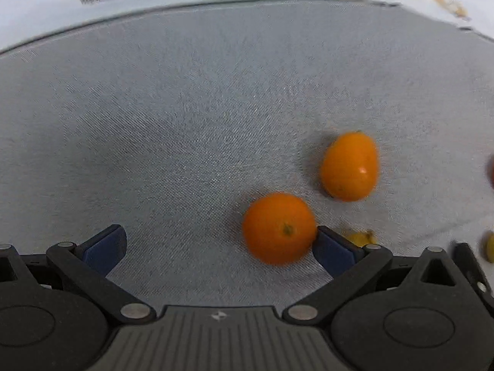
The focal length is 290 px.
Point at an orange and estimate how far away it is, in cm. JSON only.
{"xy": [278, 228], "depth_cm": 12.9}
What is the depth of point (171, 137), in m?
0.169
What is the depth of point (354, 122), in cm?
17.1
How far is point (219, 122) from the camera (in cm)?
17.1
